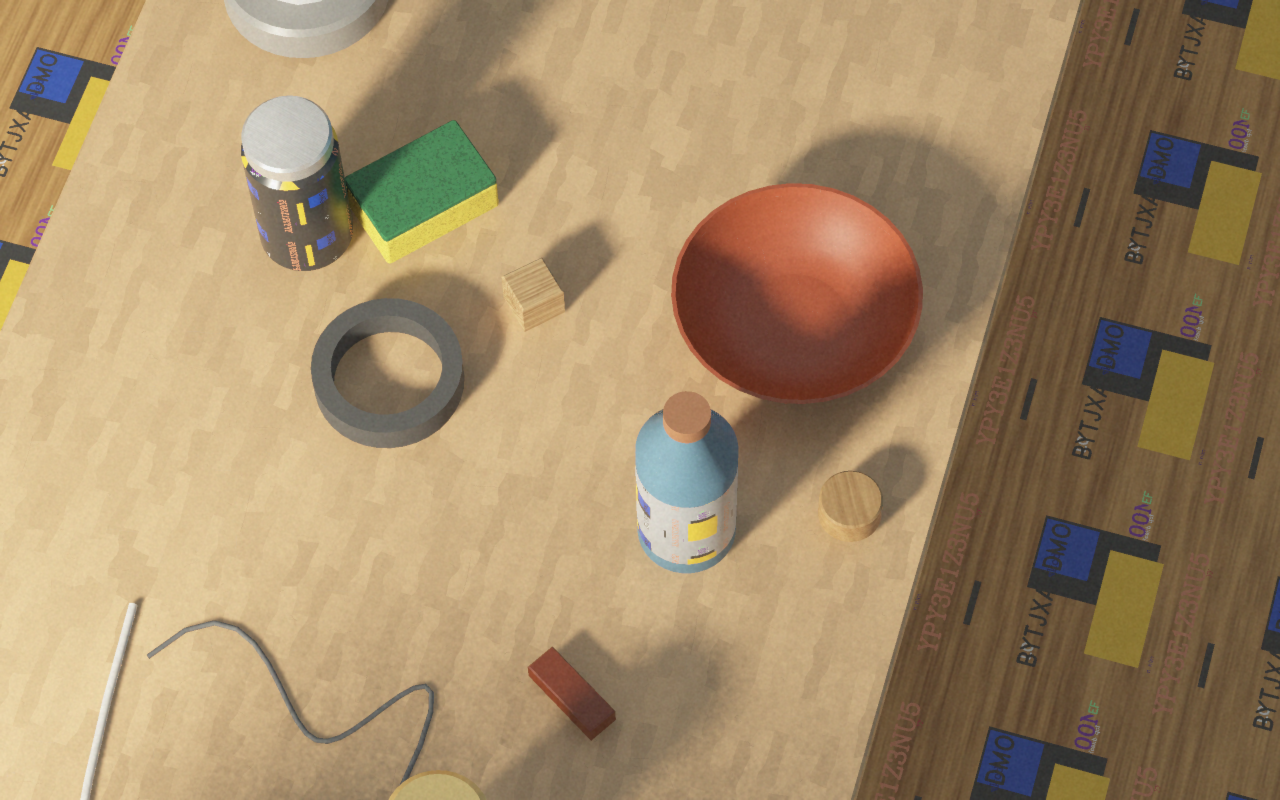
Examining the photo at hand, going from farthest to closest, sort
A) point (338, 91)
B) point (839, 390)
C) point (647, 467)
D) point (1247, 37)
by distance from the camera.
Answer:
point (1247, 37) > point (338, 91) > point (839, 390) > point (647, 467)

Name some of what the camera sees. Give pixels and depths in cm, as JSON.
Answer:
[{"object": "sponge", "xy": [422, 191], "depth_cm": 228.9}]

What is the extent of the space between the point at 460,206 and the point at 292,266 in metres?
0.12

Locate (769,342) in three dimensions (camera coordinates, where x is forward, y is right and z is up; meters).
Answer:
(2.270, 0.089, 0.040)

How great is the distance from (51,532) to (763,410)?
0.49 metres

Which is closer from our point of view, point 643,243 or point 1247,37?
point 643,243

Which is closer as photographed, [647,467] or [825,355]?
[647,467]

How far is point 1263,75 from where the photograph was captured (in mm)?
3086

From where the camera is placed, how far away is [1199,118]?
10.055 feet

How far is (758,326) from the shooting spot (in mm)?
2276

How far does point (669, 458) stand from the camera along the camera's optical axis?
6.814ft

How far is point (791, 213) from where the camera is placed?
228.9 centimetres

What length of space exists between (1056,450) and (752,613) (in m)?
0.79

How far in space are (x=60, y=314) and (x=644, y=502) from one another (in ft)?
1.49

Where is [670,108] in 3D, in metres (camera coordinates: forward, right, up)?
(2.361, 0.022, 0.209)

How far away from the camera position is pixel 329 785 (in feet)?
6.99

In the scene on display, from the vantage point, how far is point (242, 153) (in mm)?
2211

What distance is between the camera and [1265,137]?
305.5cm
